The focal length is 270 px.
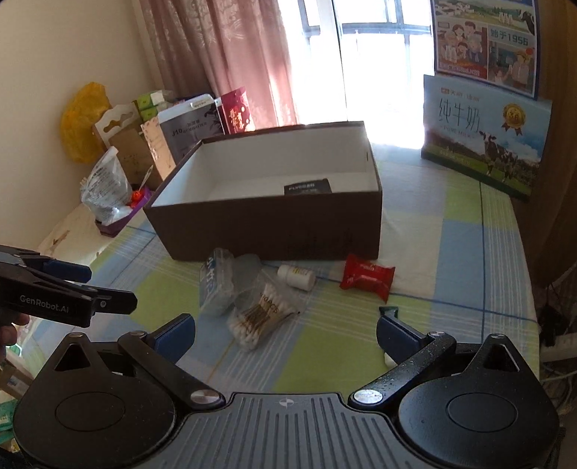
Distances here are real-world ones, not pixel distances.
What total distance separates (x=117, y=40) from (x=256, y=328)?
87.87 inches

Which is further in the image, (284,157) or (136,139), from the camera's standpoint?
(136,139)

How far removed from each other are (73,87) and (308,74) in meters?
1.523

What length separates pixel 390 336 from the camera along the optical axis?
111 mm

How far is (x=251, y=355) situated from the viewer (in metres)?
0.308

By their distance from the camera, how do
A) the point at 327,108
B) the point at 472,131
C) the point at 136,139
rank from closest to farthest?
the point at 472,131, the point at 136,139, the point at 327,108

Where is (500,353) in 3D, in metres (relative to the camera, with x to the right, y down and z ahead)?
(0.070, 0.038, 0.066)

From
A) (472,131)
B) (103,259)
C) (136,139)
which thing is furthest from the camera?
(136,139)

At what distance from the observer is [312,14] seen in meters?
1.314

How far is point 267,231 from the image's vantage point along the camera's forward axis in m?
0.375

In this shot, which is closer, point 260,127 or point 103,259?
point 103,259

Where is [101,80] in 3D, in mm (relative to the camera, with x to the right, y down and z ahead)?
(-1275, -1087, 1380)

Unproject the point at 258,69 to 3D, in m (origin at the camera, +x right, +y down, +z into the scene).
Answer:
(-0.175, -0.990, 1.456)

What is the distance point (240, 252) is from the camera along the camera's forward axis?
415 mm

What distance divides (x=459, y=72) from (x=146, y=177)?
1293 millimetres

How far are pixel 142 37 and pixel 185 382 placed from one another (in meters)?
2.410

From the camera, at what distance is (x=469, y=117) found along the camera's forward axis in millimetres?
423

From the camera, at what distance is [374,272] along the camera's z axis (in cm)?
34.0

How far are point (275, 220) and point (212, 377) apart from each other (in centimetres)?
21.2

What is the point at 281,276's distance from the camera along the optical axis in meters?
0.371

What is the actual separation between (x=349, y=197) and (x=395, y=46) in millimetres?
2854

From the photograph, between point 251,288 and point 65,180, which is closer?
point 251,288

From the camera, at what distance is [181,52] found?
1.542m
